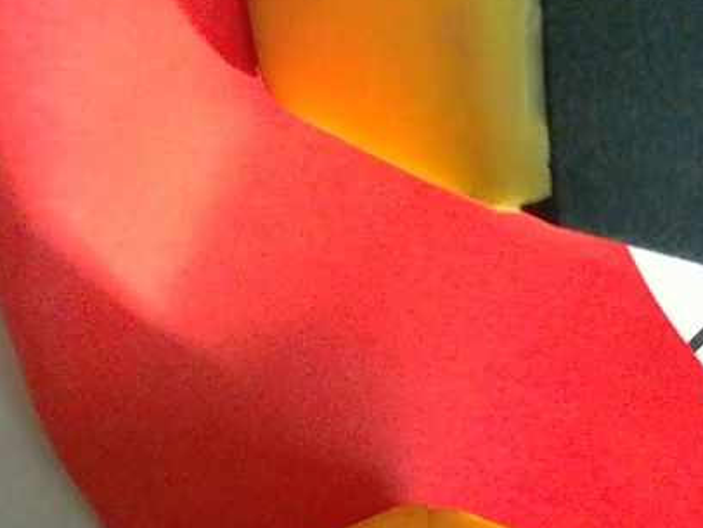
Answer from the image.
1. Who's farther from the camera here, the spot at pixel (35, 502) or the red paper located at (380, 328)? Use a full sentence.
Between the spot at pixel (35, 502) and the red paper located at (380, 328), the greater distance from the camera belongs to the red paper located at (380, 328).
